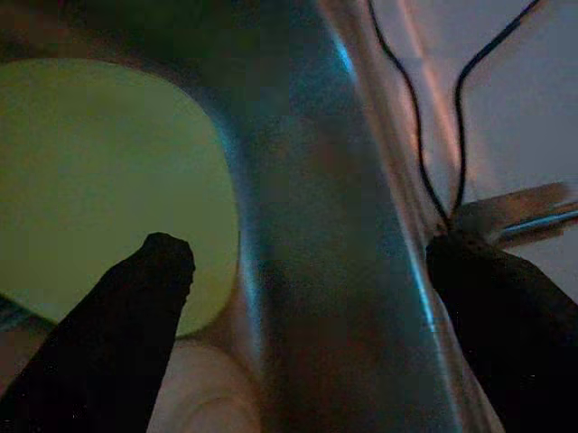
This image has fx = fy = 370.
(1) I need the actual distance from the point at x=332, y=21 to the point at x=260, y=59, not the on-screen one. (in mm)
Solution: approximately 69 millimetres
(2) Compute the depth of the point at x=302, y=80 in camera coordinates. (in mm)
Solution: approximately 314 millimetres
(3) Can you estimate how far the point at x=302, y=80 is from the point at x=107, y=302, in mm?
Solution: approximately 282 millimetres
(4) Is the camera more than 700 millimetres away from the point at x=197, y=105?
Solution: no
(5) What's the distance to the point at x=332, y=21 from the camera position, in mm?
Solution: approximately 300 millimetres
